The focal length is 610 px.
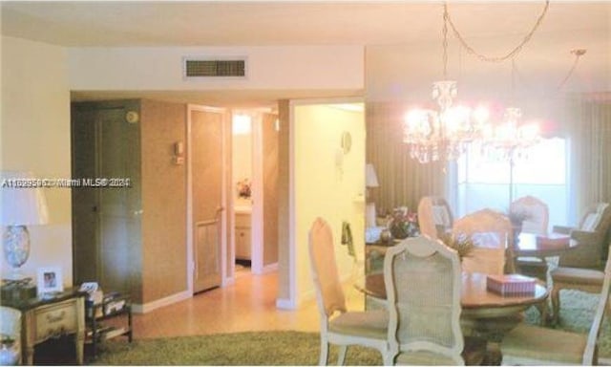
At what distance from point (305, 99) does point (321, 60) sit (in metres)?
0.74

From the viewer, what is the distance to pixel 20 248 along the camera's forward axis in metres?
4.04

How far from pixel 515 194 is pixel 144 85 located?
3090 millimetres

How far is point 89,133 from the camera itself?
593cm

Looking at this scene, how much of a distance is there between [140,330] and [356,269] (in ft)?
6.65

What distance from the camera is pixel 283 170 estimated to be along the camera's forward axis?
19.0 ft

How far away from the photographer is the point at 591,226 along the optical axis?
4445mm

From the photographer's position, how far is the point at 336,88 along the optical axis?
492cm

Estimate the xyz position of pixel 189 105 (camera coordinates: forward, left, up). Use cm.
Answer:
(622, 119, 80)

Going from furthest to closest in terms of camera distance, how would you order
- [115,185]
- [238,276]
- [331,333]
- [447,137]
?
[238,276] > [115,185] > [447,137] > [331,333]

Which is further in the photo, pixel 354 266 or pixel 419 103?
pixel 354 266

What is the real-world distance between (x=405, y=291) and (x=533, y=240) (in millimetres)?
1827

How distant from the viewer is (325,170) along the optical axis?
6.32m

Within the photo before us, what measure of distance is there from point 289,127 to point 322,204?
3.16 feet

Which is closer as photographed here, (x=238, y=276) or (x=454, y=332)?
(x=454, y=332)

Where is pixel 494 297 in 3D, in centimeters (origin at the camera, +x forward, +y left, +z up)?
(327, -101, -61)

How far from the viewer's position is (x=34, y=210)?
4004mm

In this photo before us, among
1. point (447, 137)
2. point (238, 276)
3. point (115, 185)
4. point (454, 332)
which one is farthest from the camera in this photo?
point (238, 276)

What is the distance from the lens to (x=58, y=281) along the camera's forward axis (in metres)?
4.13

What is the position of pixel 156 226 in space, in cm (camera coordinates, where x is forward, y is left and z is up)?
(584, 143, -42)

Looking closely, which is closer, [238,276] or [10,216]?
[10,216]

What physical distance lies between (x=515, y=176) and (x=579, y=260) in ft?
2.50

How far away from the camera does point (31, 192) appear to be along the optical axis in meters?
4.02
